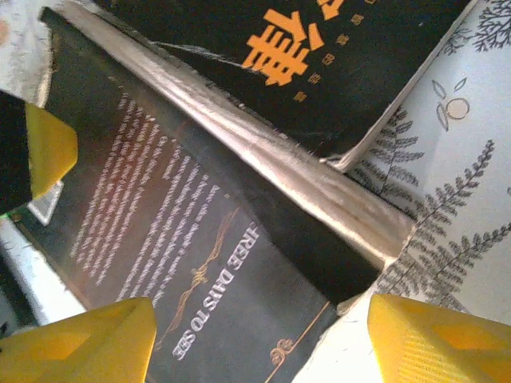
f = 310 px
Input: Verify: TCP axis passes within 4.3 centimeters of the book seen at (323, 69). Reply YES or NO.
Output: NO.
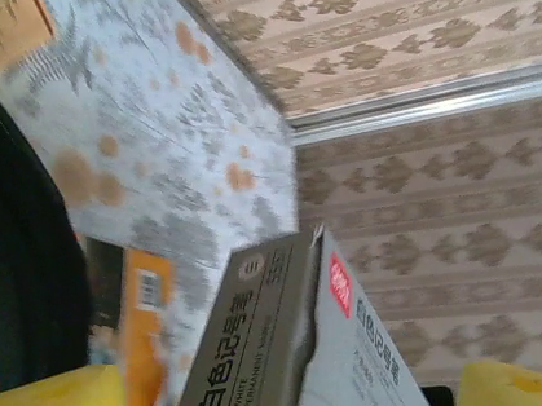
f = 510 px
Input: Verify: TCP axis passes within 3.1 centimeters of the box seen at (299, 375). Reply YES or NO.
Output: YES.
